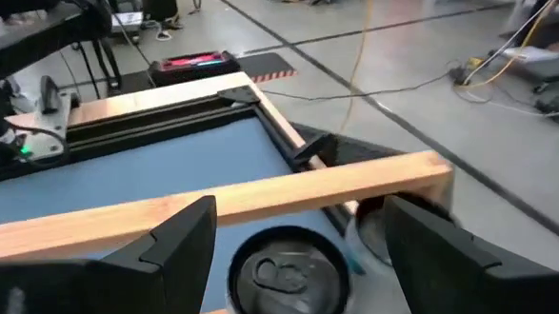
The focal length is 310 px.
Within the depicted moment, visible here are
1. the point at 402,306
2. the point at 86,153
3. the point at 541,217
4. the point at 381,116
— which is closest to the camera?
the point at 402,306

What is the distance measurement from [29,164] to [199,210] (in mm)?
432

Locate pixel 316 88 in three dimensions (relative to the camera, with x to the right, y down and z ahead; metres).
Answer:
(0.266, -0.488, 2.226)

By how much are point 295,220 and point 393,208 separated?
0.853ft

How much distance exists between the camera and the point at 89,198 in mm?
369

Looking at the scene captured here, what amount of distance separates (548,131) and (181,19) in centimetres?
330.4

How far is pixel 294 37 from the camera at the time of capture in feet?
9.596

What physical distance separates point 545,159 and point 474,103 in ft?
1.935

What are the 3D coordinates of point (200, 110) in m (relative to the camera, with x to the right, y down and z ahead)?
(-0.130, -0.076, 0.508)

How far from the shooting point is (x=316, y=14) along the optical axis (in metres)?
3.466

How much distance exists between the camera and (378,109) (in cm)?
203.8

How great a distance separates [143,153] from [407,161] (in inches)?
14.47

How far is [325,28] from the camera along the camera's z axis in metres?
3.118

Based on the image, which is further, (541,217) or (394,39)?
(394,39)

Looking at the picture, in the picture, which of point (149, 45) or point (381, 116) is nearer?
point (381, 116)

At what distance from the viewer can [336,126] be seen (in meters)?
1.881

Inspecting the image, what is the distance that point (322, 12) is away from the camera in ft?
11.478

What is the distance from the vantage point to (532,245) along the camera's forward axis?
4.266 feet

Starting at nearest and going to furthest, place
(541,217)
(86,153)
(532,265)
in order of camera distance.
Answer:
(532,265), (86,153), (541,217)

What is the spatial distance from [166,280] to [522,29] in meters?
3.433

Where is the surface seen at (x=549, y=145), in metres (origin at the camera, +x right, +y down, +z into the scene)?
(1.582, -0.070, 1.824)

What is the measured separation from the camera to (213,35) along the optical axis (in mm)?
2930
